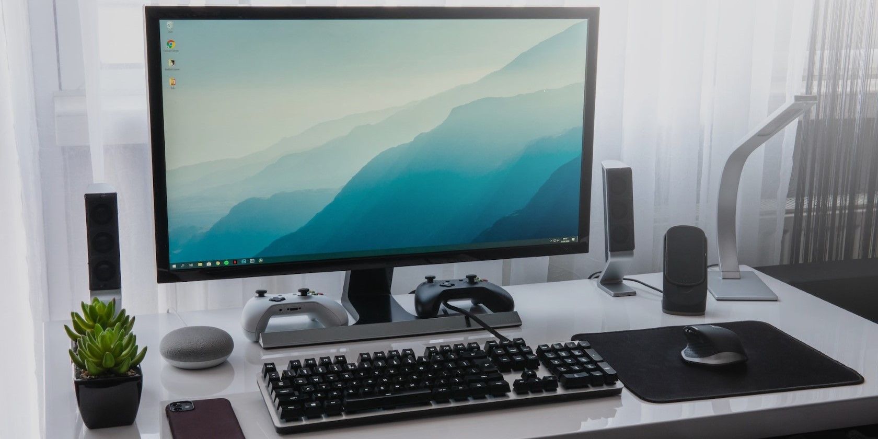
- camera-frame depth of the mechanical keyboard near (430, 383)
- 148.0 centimeters.
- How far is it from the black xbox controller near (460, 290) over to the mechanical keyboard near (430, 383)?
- 32.0 centimeters.
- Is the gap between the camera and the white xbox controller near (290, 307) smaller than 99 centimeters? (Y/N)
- N.
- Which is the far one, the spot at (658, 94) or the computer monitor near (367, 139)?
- The spot at (658, 94).
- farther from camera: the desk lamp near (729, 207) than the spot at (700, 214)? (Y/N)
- N.
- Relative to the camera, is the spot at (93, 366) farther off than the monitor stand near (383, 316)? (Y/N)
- N.
